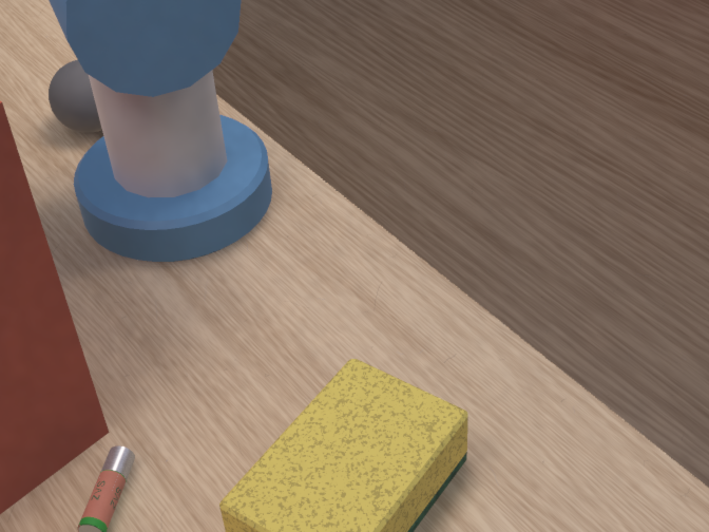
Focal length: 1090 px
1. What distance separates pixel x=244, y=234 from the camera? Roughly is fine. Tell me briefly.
It's 72 centimeters away.
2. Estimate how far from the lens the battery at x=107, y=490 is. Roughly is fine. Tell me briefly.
The battery at x=107, y=490 sits about 56 centimeters away.
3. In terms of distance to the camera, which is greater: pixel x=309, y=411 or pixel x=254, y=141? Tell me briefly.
Pixel x=254, y=141.
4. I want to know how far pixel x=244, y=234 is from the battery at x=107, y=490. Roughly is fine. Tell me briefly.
Around 22 centimeters.
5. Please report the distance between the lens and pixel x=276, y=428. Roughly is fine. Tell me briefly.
About 61 centimeters.
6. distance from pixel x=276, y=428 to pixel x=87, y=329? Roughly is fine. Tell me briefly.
Somewhere around 15 centimeters.
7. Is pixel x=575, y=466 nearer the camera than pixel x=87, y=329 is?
Yes.
